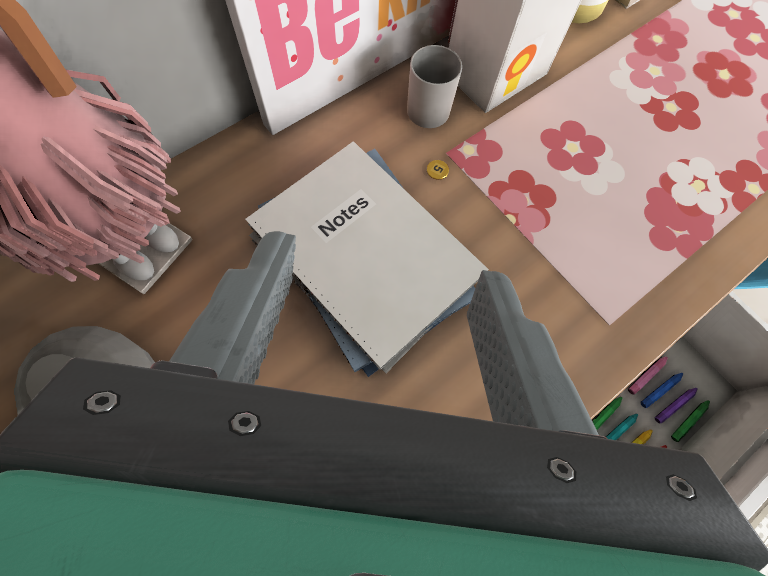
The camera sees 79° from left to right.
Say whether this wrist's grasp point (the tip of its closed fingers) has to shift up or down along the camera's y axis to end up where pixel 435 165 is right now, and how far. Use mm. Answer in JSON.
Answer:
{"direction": "up", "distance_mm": 147}

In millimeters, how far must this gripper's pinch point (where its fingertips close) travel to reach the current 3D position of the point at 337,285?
301

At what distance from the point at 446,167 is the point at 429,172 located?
23 millimetres

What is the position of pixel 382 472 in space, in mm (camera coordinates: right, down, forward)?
(0, 27, 67)

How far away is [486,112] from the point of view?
1.987 feet

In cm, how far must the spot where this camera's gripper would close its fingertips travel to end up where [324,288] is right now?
30.2

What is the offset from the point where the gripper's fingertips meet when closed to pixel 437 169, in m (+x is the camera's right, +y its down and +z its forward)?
(0.065, -0.142, 0.404)

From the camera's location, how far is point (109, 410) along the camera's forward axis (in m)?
0.067

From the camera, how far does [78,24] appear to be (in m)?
0.390

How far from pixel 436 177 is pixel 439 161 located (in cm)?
2.4

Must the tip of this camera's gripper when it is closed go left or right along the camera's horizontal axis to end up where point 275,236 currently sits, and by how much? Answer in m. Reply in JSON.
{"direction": "left", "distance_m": 0.036}

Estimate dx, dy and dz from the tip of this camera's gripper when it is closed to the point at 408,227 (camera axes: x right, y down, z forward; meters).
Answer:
(0.025, -0.060, 0.323)

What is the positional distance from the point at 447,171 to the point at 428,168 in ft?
0.078

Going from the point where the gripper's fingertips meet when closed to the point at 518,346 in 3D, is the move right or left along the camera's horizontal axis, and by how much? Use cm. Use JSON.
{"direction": "right", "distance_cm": 3.6}

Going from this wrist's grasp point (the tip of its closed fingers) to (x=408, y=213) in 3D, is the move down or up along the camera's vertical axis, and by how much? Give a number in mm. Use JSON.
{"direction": "up", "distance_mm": 75}

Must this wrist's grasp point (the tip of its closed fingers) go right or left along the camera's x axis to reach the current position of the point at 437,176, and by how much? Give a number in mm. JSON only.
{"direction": "right", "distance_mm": 65}

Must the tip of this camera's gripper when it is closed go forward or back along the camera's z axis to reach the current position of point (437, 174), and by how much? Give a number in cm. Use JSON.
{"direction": "forward", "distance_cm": 40.2}

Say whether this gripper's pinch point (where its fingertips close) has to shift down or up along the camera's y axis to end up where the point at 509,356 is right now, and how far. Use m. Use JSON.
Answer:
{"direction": "down", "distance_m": 0.022}

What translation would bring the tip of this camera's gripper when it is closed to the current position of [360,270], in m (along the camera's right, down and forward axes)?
(-0.024, -0.014, 0.304)

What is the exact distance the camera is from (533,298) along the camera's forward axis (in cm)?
51.8
